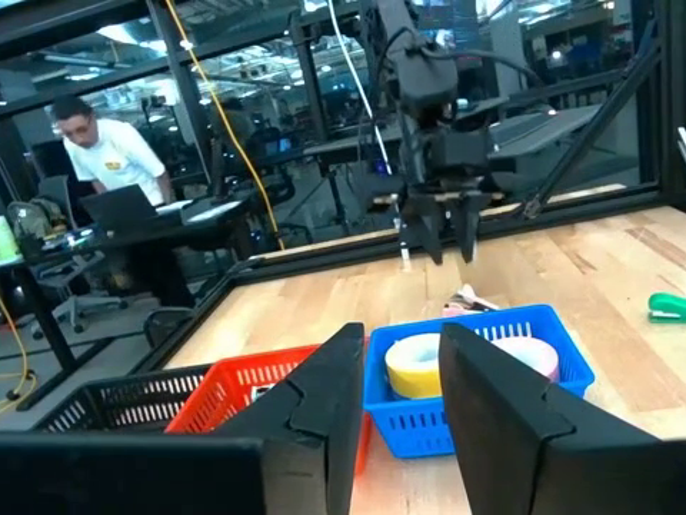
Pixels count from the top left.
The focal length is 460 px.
[request] For horizontal centring in the photo, must the pink roll at pixel x=529, y=349 travel left or right? Return JSON.
[reply] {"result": "left"}
[request] If the red basket at pixel x=220, y=398 stays put, which way does the yellow roll at pixel x=412, y=356 go to reach it, right or left? Return JSON.
[reply] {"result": "left"}
[request] For horizontal centring in the photo, must the black basket at pixel x=132, y=402 travel left or right? Return JSON.
[reply] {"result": "right"}
[request] I need the gripper to get away from the pink roll at pixel x=529, y=349. In the image, should it go down or up? Return JSON.
[reply] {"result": "up"}
